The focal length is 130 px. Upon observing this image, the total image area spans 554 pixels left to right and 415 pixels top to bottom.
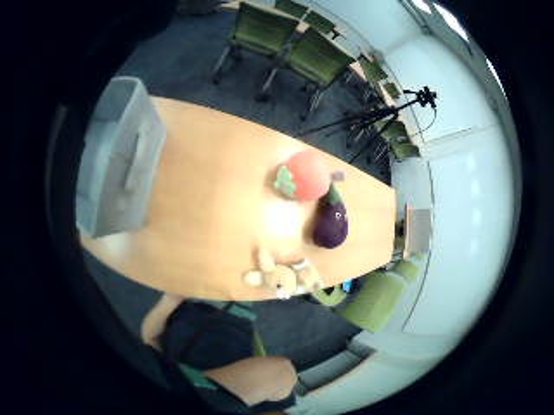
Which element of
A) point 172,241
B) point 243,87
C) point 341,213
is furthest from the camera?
point 243,87

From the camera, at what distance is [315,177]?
0.893ft

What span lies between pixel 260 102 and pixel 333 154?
1.02m

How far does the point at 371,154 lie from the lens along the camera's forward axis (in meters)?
2.00

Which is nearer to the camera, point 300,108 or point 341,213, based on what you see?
point 341,213

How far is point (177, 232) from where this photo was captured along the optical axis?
0.727ft

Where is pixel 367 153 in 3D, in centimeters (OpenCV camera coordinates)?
(153.0, -82.7, 196.2)

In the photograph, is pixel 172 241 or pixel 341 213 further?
pixel 341 213

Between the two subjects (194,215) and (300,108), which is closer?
(194,215)

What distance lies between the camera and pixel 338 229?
31.0 cm

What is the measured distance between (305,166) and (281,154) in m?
0.10

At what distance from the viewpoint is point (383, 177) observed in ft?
7.00

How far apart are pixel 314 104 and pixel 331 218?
1.52 meters

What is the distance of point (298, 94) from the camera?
53.64 inches

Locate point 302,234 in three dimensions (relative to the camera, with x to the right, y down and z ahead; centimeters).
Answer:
(5.7, 9.5, 35.0)

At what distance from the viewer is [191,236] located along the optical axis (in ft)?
0.77

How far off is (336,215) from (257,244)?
213mm

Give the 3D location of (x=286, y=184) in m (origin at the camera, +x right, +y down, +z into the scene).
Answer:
(0.011, -0.034, 0.280)

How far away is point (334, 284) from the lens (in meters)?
0.40

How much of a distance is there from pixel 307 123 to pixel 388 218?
127.3 centimetres

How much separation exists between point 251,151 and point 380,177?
263.2 centimetres

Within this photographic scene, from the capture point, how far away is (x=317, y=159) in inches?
10.93

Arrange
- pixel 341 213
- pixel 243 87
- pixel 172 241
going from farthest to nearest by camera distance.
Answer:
pixel 243 87, pixel 341 213, pixel 172 241
